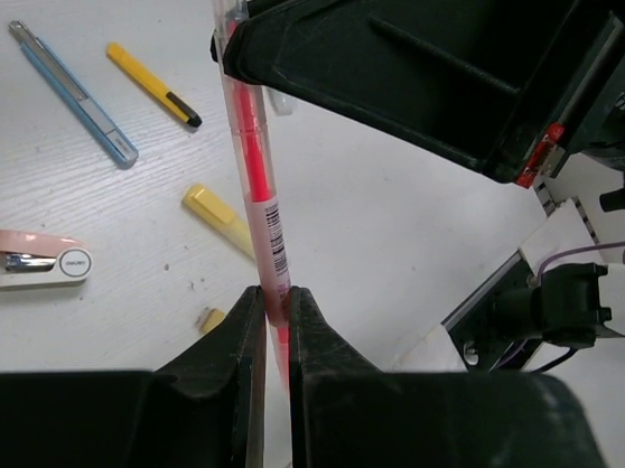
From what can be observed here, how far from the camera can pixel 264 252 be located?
0.127 meters

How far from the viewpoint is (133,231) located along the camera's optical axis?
362 mm

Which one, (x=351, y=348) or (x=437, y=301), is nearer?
(x=351, y=348)

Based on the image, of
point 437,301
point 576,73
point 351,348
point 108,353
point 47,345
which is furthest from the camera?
point 437,301

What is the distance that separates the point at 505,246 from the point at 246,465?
632 mm

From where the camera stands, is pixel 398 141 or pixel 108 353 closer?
pixel 108 353

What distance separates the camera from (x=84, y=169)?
1.156 ft

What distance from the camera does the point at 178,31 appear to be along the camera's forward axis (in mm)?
429

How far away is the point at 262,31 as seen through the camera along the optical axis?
0.331 ft

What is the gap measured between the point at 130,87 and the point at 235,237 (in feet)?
0.538

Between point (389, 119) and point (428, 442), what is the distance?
0.336 feet

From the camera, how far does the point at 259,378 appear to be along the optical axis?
9.6cm

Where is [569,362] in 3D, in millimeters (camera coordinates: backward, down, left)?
(-645, 189, -378)

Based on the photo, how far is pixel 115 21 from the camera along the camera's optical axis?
15.62 inches

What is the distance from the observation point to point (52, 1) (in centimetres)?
37.0

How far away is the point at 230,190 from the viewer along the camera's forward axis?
0.419 meters

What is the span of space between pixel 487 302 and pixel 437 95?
1.665 feet

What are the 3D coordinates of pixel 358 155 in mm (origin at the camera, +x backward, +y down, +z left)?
(-521, -93, -54)

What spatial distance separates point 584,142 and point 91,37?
15.71 inches

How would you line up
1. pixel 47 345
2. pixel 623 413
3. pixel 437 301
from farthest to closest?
pixel 623 413
pixel 437 301
pixel 47 345

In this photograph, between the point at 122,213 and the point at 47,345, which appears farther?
the point at 122,213

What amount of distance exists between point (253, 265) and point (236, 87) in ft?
1.039

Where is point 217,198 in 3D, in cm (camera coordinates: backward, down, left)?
(-39.9, -3.2, 8.6)
